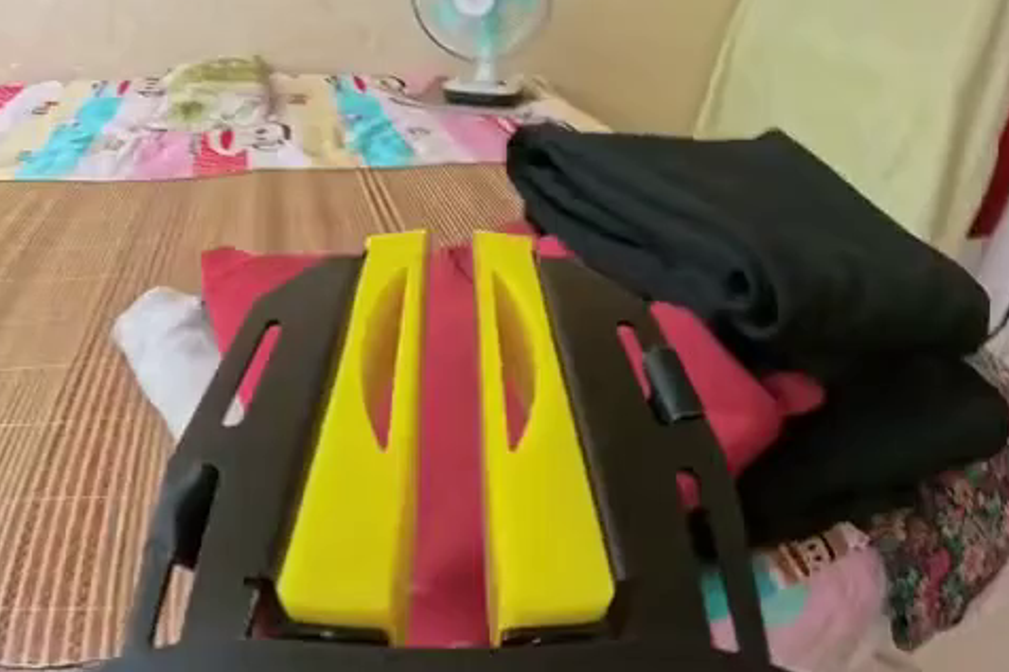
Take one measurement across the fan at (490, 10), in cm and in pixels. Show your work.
True size ≈ 30.6 cm
Endpoints: (414, 10), (547, 10)
Size in pixels = 547 − 414 = 133 px
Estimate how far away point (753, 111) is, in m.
1.621
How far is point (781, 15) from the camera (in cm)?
152.4
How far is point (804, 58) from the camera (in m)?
1.452
